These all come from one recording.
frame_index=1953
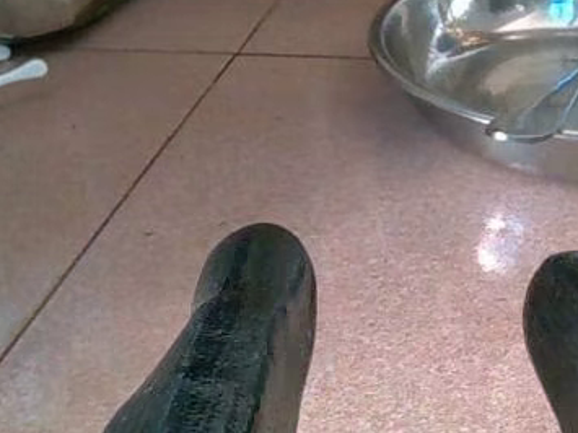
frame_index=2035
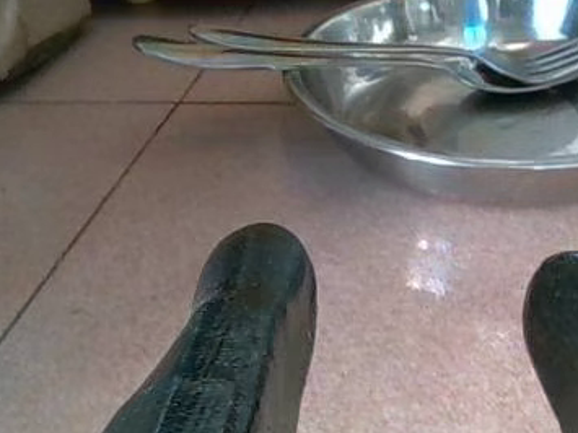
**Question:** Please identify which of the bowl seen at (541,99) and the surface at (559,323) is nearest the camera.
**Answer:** surface at (559,323)

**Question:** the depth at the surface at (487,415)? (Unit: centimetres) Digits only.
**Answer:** 15.4

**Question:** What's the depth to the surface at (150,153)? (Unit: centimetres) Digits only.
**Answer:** 27.3

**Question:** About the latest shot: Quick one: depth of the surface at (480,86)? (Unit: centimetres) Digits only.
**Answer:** 26.3

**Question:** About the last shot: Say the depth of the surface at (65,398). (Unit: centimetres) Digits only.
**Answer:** 17.9

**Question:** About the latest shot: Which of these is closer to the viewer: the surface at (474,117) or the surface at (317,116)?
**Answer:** surface at (317,116)

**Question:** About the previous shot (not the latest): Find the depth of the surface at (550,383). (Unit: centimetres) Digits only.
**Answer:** 9.1

